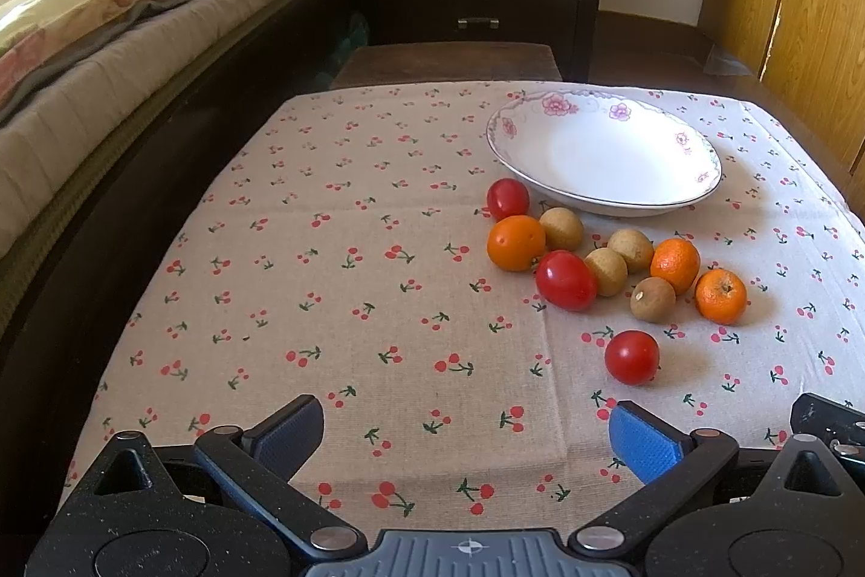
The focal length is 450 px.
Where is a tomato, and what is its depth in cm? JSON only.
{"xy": [566, 282], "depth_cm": 23.9}
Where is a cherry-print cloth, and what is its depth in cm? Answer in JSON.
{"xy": [331, 266], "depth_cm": 27.5}
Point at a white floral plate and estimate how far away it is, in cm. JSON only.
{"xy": [596, 152], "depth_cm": 35.7}
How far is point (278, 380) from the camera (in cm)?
22.1
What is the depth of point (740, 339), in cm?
23.7
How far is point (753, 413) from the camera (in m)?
0.203
